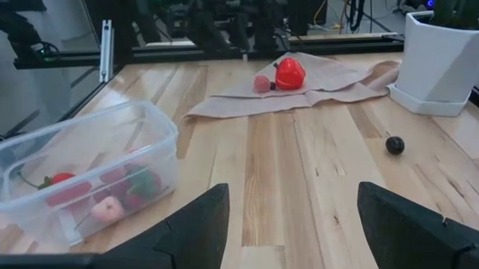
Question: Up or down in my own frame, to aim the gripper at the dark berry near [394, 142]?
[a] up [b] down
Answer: b

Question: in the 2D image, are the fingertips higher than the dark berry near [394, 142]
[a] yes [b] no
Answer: b

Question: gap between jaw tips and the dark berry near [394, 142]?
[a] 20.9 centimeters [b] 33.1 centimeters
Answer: b

